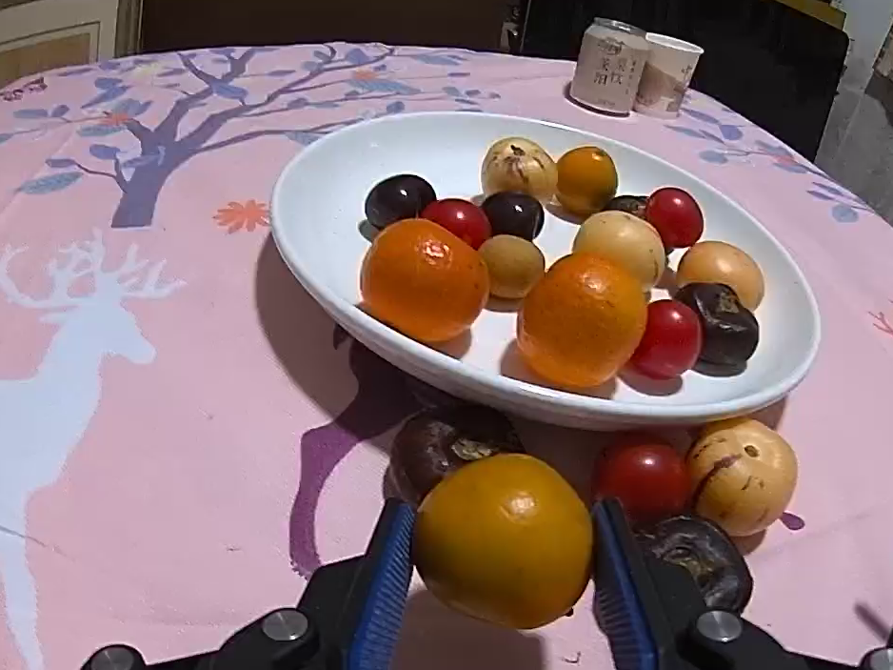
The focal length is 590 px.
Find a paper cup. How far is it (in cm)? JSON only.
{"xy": [671, 73], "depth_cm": 52.3}
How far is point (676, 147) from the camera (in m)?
0.497
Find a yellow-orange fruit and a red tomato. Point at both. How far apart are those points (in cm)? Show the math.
Yellow-orange fruit: pixel (505, 540), depth ~ 10.6 cm
Red tomato: pixel (643, 478), depth ~ 16.9 cm
Gap in the image plane ~ 4.2 cm
Depth gap = 16.9 - 10.6 = 6.3 cm
Straight-line distance = sqrt(gap in the image plane**2 + depth gap**2) = sqrt(4.2**2 + 6.3**2) = 7.6 cm
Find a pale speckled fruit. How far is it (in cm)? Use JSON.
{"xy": [743, 474], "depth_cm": 16.7}
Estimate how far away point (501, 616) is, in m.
0.110
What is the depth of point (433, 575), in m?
0.112
